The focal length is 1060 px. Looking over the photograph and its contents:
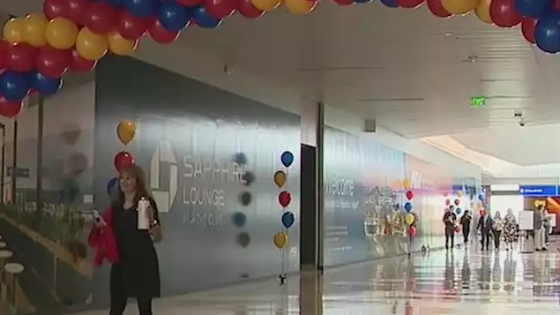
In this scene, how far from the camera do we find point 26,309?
33.8 feet

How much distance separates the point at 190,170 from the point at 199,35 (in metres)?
2.14

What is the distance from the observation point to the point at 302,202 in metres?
20.7

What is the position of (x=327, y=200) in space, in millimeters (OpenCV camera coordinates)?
(959, 867, 21357)

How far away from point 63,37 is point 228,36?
7.10 m

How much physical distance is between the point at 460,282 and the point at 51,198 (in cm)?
753

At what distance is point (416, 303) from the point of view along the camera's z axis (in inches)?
489

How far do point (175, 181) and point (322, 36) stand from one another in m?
2.74

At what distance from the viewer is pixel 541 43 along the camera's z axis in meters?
5.12

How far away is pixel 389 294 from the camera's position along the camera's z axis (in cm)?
1410

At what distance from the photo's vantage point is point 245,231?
16.6 metres

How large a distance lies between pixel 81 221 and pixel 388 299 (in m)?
4.00

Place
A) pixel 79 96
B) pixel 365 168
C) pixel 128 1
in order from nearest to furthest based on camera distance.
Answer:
pixel 128 1, pixel 79 96, pixel 365 168

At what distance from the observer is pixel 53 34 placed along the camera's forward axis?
5970mm

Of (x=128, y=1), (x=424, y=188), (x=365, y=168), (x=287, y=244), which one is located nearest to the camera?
(x=128, y=1)

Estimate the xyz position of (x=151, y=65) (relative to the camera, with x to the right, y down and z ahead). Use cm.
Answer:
(-160, -114, 1310)

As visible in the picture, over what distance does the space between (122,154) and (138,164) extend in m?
3.98

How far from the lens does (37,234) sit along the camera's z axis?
10.6 meters

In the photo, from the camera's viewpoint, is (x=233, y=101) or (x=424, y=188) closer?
(x=233, y=101)

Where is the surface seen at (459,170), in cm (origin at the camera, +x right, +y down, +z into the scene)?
(686, 50, 4040)

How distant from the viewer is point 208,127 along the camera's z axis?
15.1 m

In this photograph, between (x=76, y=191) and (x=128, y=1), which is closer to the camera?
(x=128, y=1)

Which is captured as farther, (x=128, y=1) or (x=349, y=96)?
(x=349, y=96)
